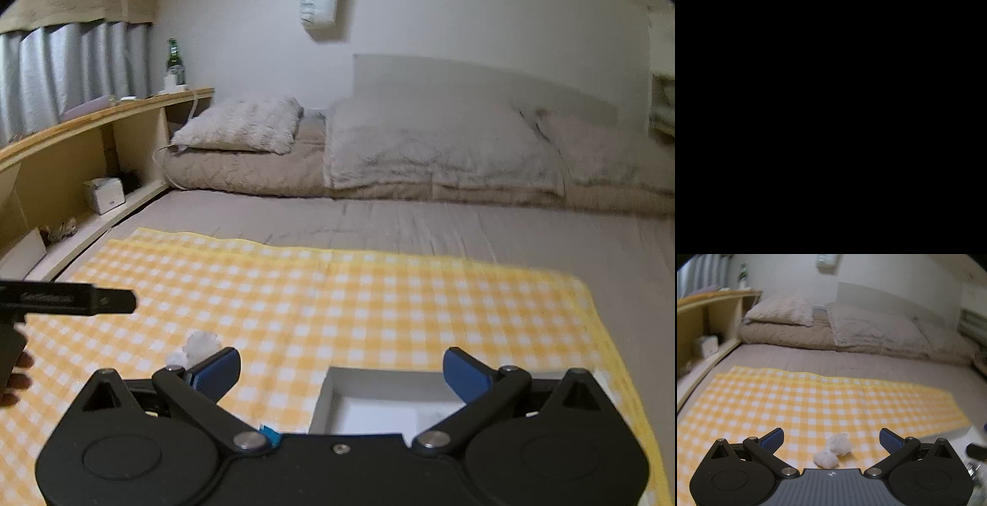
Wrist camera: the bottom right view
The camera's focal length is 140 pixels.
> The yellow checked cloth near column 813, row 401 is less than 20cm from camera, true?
No
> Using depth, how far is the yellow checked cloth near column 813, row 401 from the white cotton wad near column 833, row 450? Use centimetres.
17.9cm
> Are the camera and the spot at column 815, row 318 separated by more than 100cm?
No
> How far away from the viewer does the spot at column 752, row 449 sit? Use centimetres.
7.5cm
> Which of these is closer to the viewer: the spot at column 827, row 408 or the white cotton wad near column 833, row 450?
The white cotton wad near column 833, row 450
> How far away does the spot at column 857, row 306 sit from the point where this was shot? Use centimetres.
93.2cm
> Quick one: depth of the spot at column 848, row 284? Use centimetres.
82.0cm
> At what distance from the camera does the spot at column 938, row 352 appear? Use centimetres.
82.1cm
